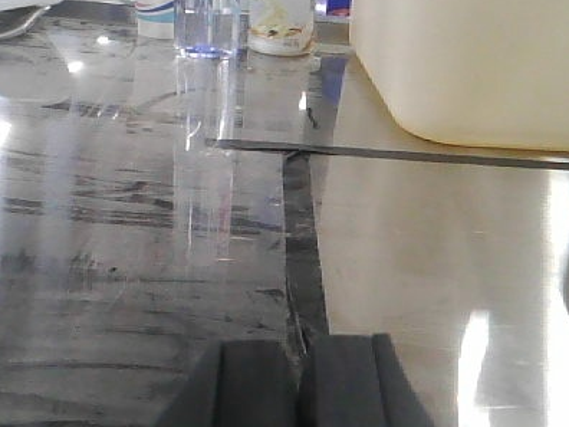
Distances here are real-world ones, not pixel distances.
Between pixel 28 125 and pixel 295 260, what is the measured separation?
22.0cm

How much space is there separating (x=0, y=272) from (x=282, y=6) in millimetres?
449

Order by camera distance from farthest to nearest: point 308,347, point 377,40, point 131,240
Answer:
point 377,40 → point 131,240 → point 308,347

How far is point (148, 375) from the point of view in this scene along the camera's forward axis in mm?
234

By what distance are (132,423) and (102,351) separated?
1.46 inches

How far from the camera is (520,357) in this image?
0.846 feet

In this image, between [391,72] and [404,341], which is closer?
[404,341]

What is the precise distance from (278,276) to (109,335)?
3.02 inches

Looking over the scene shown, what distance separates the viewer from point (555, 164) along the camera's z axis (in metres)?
0.45

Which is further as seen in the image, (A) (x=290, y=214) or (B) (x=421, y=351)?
(A) (x=290, y=214)

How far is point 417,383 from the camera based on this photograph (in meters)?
0.24

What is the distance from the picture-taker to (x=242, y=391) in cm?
9.5

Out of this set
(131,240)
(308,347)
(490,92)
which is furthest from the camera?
(490,92)

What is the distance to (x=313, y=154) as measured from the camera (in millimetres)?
431

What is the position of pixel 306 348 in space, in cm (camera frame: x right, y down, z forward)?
(0.8, 4.9, 25.4)

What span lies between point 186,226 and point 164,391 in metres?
0.12

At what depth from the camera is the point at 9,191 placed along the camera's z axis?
1.154ft

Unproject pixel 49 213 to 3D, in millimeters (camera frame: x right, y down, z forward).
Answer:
(-110, 0, 334)

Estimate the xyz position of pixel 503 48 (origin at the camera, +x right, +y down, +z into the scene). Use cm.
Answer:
(13.3, -10.0, 42.8)

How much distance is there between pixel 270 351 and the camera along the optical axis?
0.10 m

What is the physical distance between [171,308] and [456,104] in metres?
0.26

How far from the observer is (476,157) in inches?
17.61
